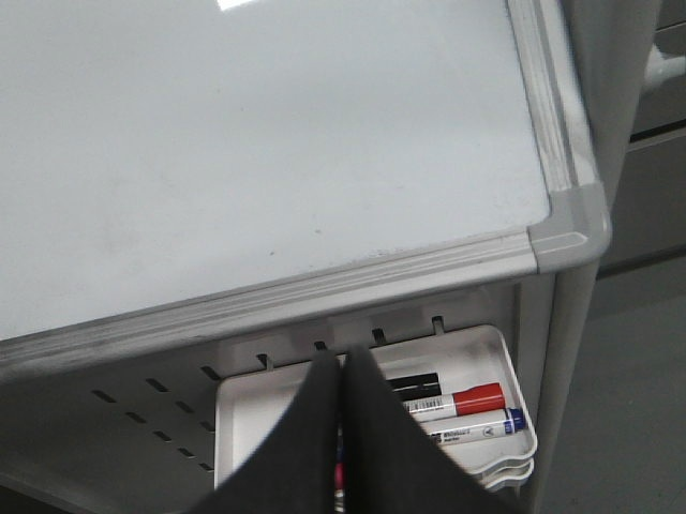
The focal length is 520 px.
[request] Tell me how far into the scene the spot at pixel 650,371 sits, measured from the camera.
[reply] 1101 mm
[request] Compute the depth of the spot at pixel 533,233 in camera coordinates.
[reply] 213 mm
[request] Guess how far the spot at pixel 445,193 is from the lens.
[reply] 217 mm
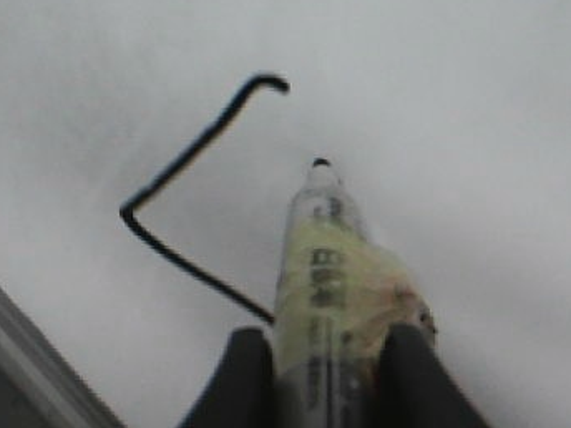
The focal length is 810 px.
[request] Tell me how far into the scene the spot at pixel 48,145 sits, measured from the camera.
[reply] 242 mm
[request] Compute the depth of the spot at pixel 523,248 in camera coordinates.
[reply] 177 mm
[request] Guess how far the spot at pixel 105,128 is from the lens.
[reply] 231 mm
